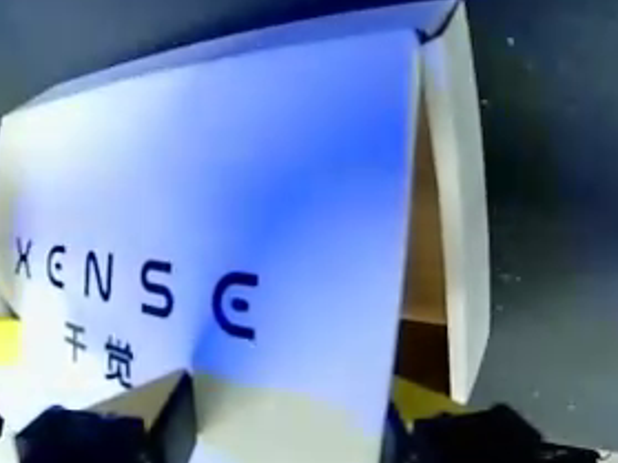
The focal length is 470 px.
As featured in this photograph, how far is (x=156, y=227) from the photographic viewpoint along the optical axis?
0.126 metres

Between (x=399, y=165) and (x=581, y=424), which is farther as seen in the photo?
(x=581, y=424)

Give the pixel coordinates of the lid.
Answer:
(198, 184)

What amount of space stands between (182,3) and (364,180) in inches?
4.16

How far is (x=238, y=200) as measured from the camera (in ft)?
0.357

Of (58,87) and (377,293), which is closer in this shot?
(377,293)

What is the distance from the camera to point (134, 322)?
0.442 feet

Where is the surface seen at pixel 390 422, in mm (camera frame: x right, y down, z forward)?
(18, 41, 94)

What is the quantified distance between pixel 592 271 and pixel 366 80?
0.120 meters

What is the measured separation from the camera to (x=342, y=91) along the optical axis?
9.4 centimetres

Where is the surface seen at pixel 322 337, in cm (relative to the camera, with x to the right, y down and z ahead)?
(0.3, 2.3, 10.0)

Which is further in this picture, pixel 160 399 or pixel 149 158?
pixel 149 158

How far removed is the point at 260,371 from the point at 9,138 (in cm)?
16.8

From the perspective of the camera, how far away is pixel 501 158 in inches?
5.45

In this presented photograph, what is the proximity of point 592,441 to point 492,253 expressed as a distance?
0.169 meters

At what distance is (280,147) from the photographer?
10.2cm

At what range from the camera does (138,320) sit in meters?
0.134

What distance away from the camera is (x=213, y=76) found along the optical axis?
11.1 cm
